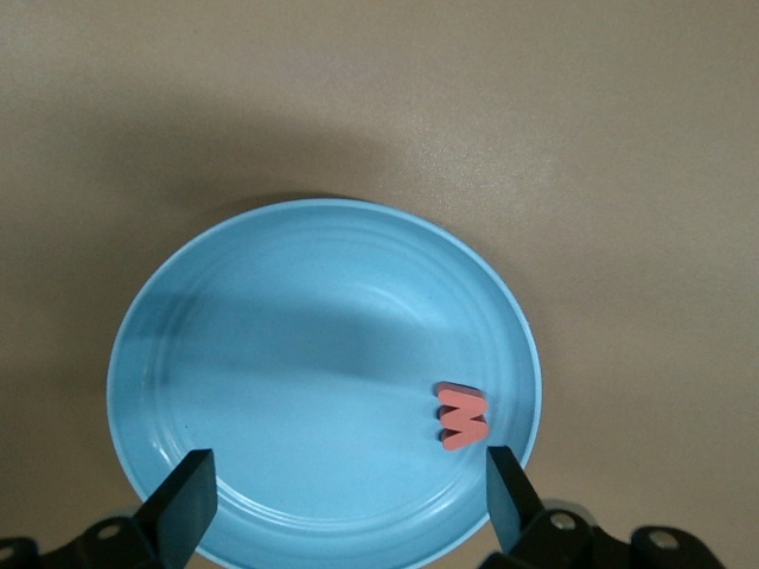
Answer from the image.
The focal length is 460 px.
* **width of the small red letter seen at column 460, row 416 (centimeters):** 2.3
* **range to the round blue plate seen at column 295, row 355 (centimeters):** 22.5
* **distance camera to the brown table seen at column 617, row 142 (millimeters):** 214
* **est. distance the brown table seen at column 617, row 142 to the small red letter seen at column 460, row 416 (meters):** 0.152
